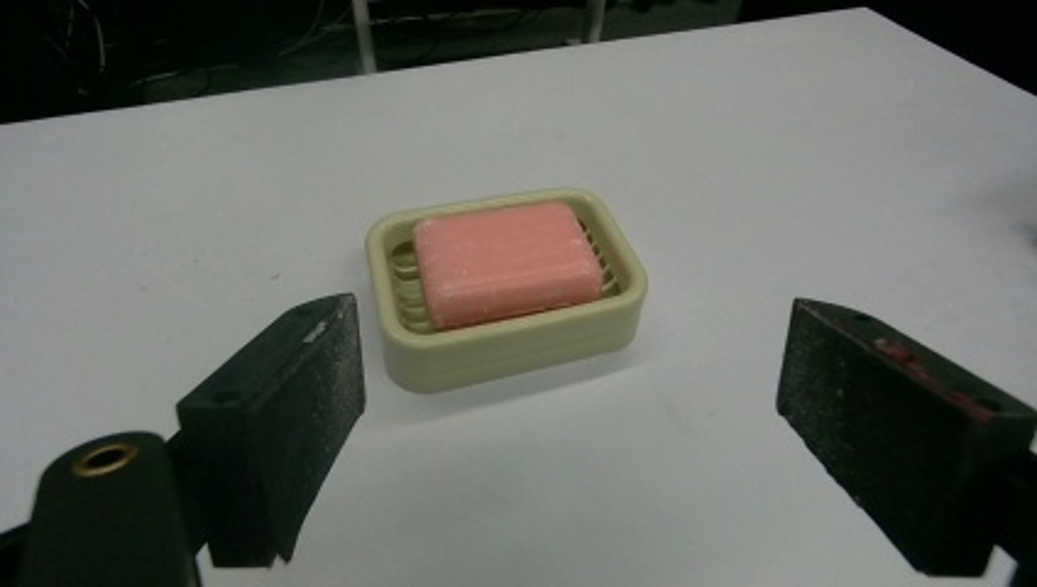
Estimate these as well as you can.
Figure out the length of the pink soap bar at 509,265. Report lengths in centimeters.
7.5
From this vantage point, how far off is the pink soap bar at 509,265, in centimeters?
22.7
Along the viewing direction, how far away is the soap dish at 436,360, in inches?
8.6
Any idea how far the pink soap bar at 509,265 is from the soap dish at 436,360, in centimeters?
5.1
